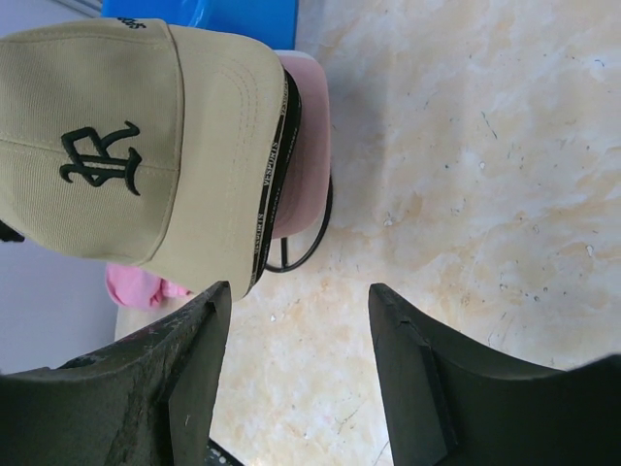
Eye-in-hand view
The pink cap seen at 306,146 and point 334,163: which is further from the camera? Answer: Point 334,163 is deeper.
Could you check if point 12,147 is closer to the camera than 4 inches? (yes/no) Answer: no
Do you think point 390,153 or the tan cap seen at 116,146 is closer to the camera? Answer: Going with the tan cap seen at 116,146.
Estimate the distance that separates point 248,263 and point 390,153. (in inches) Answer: Roughly 6.8 inches.
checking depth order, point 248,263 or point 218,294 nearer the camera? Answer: Point 218,294 is nearer the lens.
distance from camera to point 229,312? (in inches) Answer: 5.7 inches from the camera.
